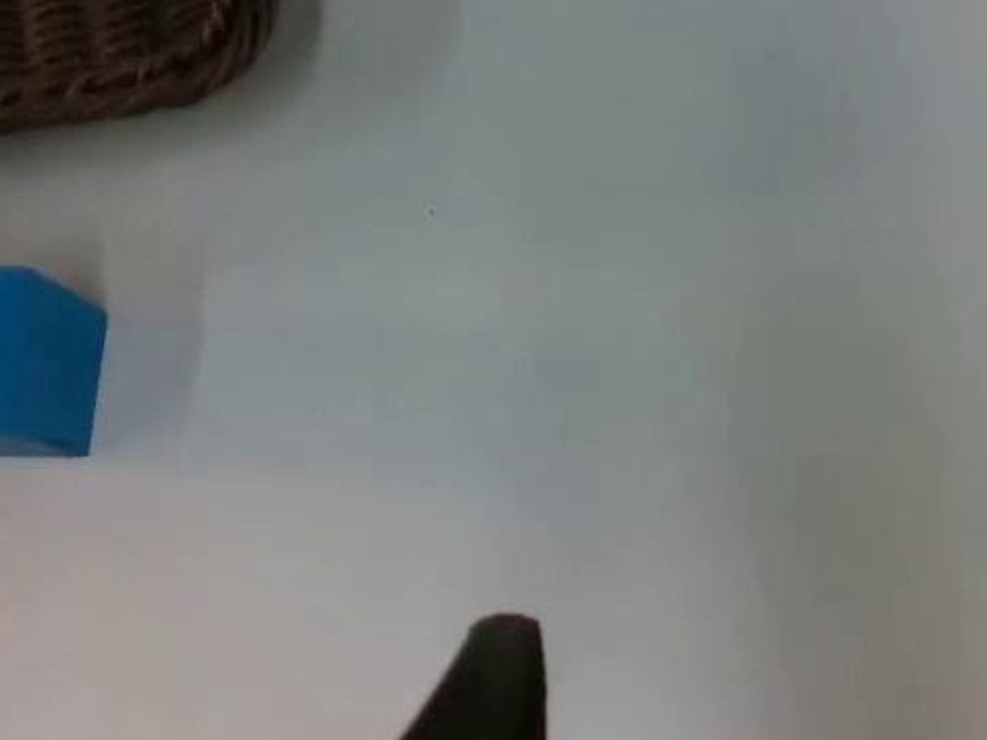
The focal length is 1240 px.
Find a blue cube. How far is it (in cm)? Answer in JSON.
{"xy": [19, 363], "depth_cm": 35.4}
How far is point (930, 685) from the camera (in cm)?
35.4
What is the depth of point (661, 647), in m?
0.363
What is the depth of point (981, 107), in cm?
39.6
